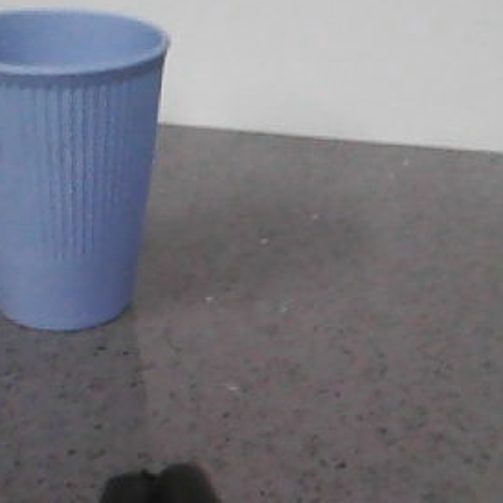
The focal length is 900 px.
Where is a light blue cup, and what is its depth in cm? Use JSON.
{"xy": [52, 90], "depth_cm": 28.3}
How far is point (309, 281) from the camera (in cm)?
38.9
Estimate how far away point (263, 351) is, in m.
0.34
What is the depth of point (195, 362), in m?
0.33
